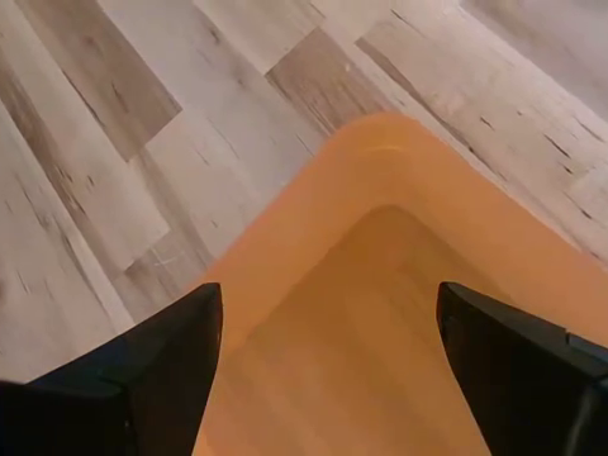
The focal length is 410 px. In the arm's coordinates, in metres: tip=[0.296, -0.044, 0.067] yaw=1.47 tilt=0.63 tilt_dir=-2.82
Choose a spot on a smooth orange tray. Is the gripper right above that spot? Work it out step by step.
Smooth orange tray: at (375, 165)
Going straight down, the gripper lands at: (370, 307)
Gap right in the image ≈ 0.008 m
Gap up in the image ≈ 0.052 m
Image right, in the arm's axes = (cos(yaw), sin(yaw)) = (cos(1.47), sin(1.47)) = (0.101, 0.995)
Image up, in the arm's axes = (-sin(yaw), cos(yaw)) = (-0.995, 0.101)
Move = gap right × image right + gap up × image up = 0.008 × (0.101, 0.995) + 0.052 × (-0.995, 0.101) = (-0.051, 0.013) m
Target = tip + move = (0.296, -0.044) + (-0.051, 0.013) = (0.245, -0.031) m
Distance to move = √((-0.051)² + 0.013²) = 0.053 m
Lined up (within 0.02 m)? 0.053 ≥ 0.02, so no
